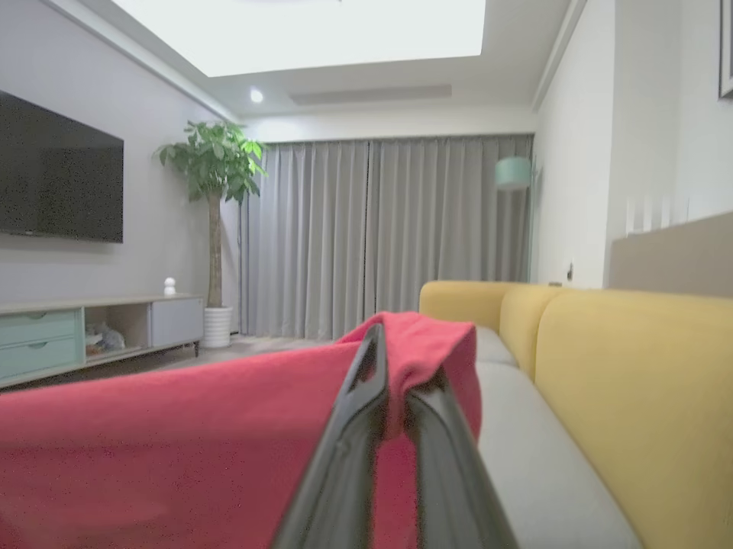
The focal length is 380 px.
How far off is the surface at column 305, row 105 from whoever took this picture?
389 centimetres
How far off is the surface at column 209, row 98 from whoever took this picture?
367 centimetres
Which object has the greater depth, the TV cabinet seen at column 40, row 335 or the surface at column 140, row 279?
the surface at column 140, row 279
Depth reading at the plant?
320 centimetres
